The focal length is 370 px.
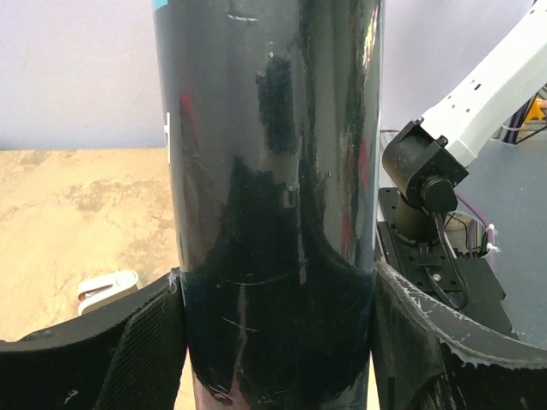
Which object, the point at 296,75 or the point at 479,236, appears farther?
the point at 479,236

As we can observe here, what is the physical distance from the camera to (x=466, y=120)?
14.14 inches

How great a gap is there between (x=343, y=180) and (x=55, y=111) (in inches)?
30.16

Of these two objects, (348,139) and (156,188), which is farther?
(156,188)

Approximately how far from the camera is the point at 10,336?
1.324 ft

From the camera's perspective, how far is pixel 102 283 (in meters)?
0.422

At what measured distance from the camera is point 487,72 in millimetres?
361

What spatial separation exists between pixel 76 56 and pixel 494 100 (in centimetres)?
64.4

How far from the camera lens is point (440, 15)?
57.5 cm

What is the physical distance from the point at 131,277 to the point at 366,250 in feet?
1.219

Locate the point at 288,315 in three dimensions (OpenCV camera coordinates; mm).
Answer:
(4, 30, 100)

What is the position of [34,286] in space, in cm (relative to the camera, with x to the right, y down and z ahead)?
(-27.8, 9.5, 45.6)

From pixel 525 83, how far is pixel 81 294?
511 millimetres

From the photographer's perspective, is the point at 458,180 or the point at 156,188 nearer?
the point at 458,180

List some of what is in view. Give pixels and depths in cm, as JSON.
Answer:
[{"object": "tube", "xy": [270, 171], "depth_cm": 8.9}]

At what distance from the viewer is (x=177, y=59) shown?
91mm

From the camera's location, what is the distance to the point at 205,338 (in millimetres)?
111

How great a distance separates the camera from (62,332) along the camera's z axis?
0.083m
